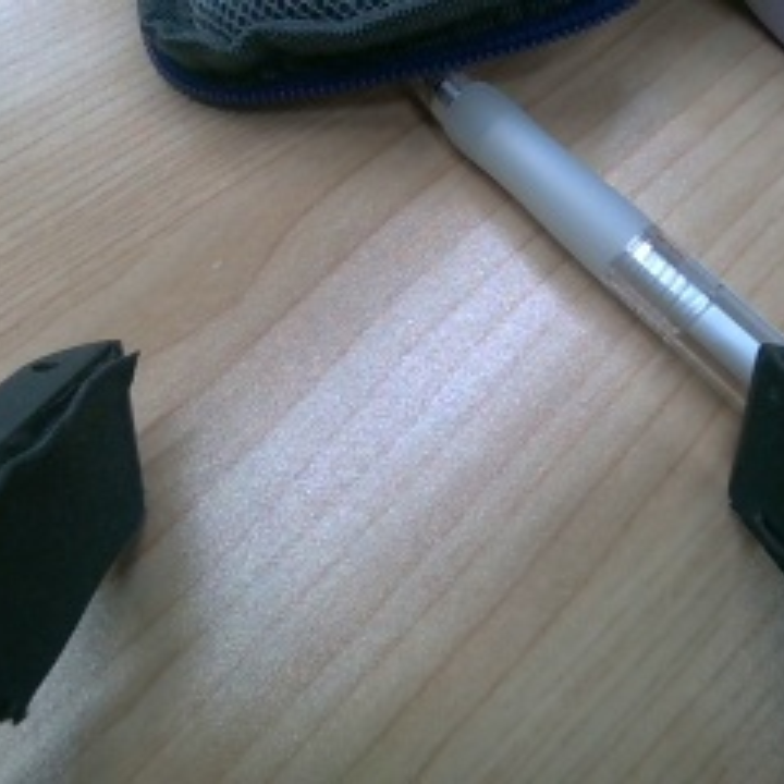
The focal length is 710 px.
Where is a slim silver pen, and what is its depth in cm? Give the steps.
Location: (589, 227)
Opposite edges: (569, 252), (620, 196)
Size in pixels = √((620 − 569)² + (252 − 196)²) = 76 px
True size ≈ 1.1 cm
Distance from the camera = focal length × true size / size in pixels = 710 × 1.1 / 76 = 10.3 cm
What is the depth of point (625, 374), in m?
0.109
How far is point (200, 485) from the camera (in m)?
0.101
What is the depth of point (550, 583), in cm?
9.6
